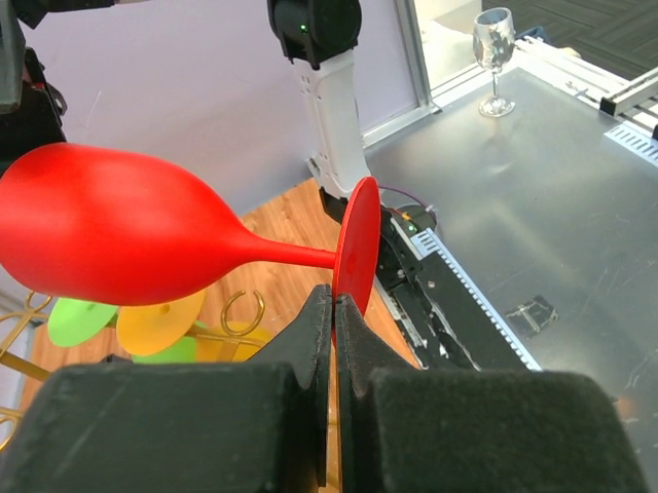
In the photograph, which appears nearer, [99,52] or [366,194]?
[366,194]

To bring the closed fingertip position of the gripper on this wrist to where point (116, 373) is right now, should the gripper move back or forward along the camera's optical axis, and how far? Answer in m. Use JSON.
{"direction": "back", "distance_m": 0.116}

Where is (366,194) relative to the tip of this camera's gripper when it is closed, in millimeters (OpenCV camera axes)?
(14, -41, 16)

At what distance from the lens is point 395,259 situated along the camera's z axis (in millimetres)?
650

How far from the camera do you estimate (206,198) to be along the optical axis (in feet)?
0.622

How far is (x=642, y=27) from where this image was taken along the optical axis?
204.6 centimetres

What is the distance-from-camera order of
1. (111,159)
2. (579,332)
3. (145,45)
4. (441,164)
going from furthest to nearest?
(441,164) > (145,45) > (579,332) > (111,159)

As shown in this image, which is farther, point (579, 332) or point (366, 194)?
point (579, 332)

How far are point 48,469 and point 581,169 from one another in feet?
2.500

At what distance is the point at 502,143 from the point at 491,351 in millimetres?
412

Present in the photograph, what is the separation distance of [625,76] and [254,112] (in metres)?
1.963

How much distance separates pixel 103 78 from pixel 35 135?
1.703 feet

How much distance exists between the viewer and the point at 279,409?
0.107 ft

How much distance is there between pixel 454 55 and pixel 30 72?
152.8 cm

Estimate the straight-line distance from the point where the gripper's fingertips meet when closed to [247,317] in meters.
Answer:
0.579

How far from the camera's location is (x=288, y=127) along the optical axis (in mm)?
845

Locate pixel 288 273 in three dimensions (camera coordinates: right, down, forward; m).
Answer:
(-0.085, 0.043, 0.729)

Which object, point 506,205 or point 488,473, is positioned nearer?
point 488,473

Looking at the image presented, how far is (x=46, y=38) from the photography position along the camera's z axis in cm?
60.8

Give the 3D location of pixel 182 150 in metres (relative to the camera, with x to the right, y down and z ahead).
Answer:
(-0.305, -0.199, 0.798)

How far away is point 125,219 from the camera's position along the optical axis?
17.3cm

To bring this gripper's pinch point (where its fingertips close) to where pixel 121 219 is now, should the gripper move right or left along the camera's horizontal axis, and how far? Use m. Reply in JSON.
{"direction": "left", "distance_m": 0.092}

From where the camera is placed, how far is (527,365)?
1.636ft

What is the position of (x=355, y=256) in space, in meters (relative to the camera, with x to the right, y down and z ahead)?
(0.008, 0.002, 0.163)

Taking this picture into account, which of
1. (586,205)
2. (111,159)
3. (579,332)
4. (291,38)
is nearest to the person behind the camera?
(111,159)

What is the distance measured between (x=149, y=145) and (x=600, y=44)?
2.348 meters

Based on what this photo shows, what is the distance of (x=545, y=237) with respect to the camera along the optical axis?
0.597 m
